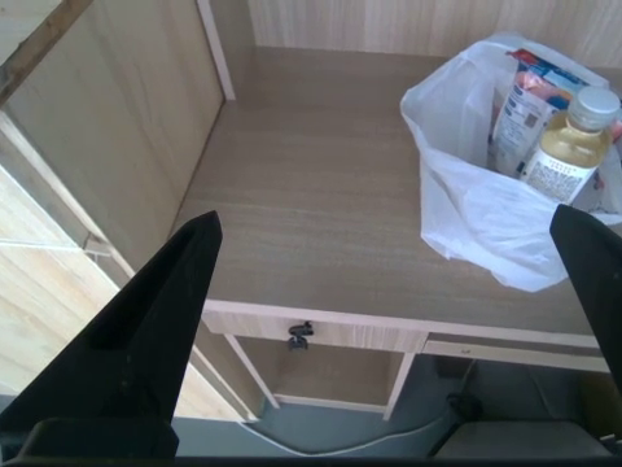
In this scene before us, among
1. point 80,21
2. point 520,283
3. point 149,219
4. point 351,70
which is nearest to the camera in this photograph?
point 80,21

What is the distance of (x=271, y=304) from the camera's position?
453mm

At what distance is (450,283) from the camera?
45.5cm

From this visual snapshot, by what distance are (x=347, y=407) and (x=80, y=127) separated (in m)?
0.866

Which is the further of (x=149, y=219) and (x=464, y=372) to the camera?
(x=464, y=372)

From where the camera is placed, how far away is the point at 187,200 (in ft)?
1.774

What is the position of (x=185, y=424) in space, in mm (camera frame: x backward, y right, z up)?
(-1054, -298, -460)

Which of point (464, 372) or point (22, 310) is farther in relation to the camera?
point (464, 372)

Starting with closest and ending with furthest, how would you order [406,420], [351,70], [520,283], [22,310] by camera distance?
[520,283] < [22,310] < [351,70] < [406,420]

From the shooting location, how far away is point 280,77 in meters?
0.676

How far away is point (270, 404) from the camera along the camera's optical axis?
105.6cm

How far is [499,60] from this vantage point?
51.8cm

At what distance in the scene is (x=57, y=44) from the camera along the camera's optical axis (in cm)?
32.2

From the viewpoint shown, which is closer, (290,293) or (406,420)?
(290,293)

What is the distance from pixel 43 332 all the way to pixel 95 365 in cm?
60.5

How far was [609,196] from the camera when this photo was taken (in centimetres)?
43.0

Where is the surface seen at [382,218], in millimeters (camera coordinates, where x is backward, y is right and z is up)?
(-511, 86, 17)

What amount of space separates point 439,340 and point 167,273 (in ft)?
1.529

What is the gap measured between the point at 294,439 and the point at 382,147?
74.4 centimetres

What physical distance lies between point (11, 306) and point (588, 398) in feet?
3.729

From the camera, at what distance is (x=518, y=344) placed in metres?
0.495

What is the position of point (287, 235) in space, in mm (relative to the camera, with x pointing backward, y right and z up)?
(-503, -27, -3)

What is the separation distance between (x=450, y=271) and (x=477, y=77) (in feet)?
0.860
